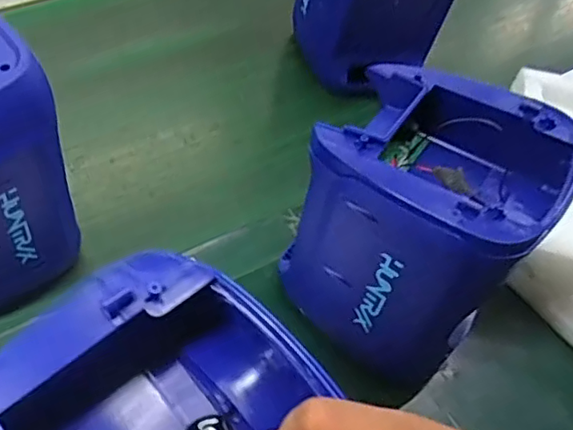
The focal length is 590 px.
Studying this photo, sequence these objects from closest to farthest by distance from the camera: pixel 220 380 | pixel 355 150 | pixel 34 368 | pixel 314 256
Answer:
pixel 34 368 → pixel 220 380 → pixel 355 150 → pixel 314 256

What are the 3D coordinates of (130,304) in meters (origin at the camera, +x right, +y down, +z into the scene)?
(-0.072, 0.041, 0.259)

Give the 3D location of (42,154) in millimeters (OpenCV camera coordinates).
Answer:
(-195, -48, 446)

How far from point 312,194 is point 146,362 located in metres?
0.220

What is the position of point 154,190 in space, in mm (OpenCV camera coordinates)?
(-156, -28, 674)

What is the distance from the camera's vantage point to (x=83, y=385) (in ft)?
0.947

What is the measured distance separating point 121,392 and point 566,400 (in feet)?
1.535

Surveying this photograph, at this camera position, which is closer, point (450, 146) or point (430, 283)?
point (430, 283)

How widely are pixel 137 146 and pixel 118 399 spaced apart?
47.8cm

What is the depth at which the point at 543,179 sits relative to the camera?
0.510m

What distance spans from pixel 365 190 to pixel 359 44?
42.3 centimetres

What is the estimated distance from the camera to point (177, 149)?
0.715 metres

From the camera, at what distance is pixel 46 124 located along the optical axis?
439 millimetres

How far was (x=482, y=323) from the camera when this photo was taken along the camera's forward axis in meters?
0.598

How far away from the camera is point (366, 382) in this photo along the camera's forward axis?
0.559 m

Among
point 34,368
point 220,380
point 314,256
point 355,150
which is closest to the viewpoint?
point 34,368

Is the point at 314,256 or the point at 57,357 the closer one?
the point at 57,357

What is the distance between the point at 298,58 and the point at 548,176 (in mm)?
429

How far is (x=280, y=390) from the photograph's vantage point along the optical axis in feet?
0.937

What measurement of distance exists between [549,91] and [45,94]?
640 mm

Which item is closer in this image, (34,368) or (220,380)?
(34,368)

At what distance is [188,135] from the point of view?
0.726m

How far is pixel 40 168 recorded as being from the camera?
0.449 m
